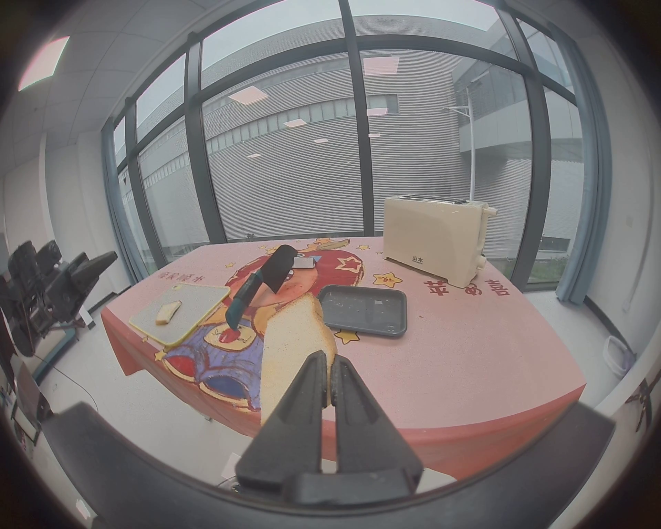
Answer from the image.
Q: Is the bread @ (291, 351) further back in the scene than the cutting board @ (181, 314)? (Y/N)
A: N.
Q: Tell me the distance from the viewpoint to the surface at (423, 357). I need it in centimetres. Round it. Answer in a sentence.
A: Relative to the camera, the surface at (423, 357) sits at a depth of 19 cm.
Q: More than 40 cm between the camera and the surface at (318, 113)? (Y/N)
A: Y.
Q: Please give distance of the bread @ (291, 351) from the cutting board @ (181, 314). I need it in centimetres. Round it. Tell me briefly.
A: Straight-line distance, the bread @ (291, 351) to the cutting board @ (181, 314): 38 cm.
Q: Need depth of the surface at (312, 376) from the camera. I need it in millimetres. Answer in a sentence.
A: The surface at (312, 376) is at a depth of 69 mm.
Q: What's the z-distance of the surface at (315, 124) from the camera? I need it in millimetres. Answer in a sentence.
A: In camera coordinates, the surface at (315, 124) has a depth of 1081 mm.
